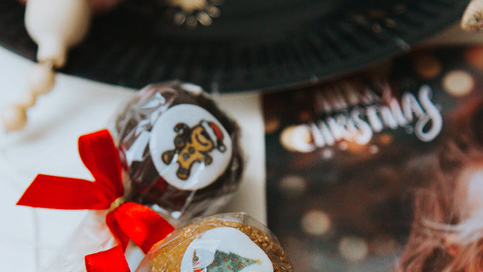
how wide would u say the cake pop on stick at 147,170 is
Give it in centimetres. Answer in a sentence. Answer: To grasp the cake pop on stick at 147,170, the gripper must open about 3.3 cm.
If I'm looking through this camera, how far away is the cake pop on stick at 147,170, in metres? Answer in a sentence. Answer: The depth of the cake pop on stick at 147,170 is 0.233 m.
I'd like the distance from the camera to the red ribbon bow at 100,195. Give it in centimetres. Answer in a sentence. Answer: The camera sees the red ribbon bow at 100,195 at a depth of 23.4 cm.
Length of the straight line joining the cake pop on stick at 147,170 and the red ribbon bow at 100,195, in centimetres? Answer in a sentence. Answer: The actual distance between the cake pop on stick at 147,170 and the red ribbon bow at 100,195 is close to 1.5 cm.
